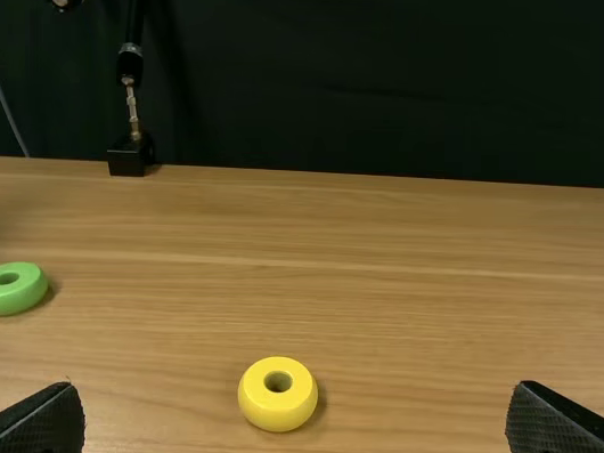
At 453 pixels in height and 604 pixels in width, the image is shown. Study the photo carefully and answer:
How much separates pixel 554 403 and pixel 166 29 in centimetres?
69.1

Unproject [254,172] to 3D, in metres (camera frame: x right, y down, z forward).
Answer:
(-0.065, -0.073, 0.607)

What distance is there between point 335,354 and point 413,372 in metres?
0.055

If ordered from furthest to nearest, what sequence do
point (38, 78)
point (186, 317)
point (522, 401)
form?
point (38, 78) > point (186, 317) > point (522, 401)

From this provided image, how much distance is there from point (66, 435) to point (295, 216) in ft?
1.389

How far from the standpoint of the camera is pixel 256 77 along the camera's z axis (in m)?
0.667

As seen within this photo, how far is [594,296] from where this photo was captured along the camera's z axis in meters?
0.401

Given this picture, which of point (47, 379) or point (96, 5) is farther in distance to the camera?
point (96, 5)

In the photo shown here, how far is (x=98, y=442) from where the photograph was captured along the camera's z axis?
0.806 ft

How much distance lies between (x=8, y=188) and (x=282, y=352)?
0.426 meters

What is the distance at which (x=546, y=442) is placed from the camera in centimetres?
7.9

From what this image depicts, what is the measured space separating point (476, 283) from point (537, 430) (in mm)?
347

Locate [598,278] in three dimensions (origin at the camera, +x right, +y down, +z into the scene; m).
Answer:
(0.285, 0.051, 0.426)

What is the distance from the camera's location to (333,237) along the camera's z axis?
467 millimetres

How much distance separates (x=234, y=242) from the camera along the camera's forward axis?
447 millimetres

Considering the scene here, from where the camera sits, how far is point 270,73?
664mm

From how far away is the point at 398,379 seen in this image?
0.301 m

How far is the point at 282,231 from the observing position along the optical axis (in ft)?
1.554

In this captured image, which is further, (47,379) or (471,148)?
(471,148)

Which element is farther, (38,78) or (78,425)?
(38,78)

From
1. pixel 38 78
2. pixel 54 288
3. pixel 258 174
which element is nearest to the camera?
pixel 54 288

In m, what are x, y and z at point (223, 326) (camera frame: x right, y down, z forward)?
(-0.060, 0.078, 0.338)

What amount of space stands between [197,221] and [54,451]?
40.8 cm
